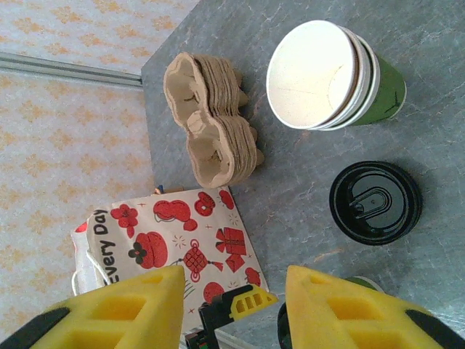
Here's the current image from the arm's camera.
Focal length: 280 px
Operator: Shifting the stacked cups which way, right or left in the camera view, would widen the horizontal gap between it and the cup carrier?
Robot: right
Operator: Suppose a depth-based mist overlay is applied to the picture. Which of the stacked cups or the cup carrier would be hidden more by the mist?
Robot: the cup carrier
Operator: If the camera turned away from the stacked cups by mistake, from which edge of the view would the stacked cups leave, right or left?
Robot: right
